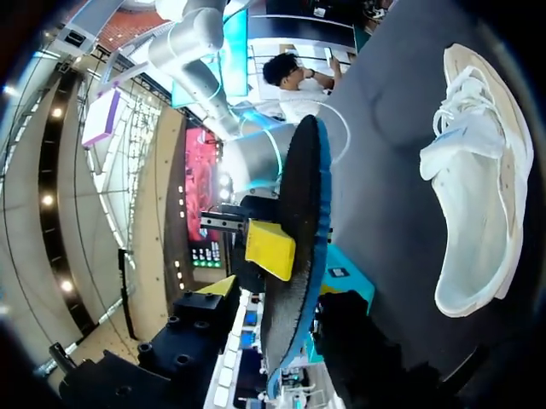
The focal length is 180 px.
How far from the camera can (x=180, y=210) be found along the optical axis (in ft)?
19.297

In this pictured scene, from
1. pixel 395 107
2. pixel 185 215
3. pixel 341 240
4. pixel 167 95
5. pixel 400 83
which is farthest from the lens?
pixel 185 215

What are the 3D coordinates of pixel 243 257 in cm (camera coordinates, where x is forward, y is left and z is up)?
(19.2, 3.0, -5.4)

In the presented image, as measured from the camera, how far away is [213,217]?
0.167 metres

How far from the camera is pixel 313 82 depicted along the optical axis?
3.261ft

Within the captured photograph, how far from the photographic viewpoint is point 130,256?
13.027ft

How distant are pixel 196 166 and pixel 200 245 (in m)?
2.945

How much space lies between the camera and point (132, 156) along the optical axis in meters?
3.765

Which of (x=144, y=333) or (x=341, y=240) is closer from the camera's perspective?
(x=341, y=240)

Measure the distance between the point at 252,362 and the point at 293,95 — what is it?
239.09 inches

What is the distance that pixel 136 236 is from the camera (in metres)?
4.188

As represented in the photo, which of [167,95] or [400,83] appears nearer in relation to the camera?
[400,83]

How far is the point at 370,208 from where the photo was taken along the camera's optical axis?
423mm

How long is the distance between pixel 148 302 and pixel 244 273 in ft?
21.202

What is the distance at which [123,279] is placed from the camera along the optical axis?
3.605m

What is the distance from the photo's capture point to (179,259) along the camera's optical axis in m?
5.841

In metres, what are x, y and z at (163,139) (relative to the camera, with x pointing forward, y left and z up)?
(4.703, 3.431, 2.212)

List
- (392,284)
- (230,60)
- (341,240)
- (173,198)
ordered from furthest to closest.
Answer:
(173,198) > (230,60) > (341,240) > (392,284)

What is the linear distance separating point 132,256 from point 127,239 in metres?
0.580

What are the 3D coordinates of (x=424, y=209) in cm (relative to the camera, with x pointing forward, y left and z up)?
(22.5, -26.0, -0.1)

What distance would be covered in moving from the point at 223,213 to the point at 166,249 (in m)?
6.319

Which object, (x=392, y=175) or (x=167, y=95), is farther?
(x=167, y=95)

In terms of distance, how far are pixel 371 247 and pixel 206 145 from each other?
632.2 cm
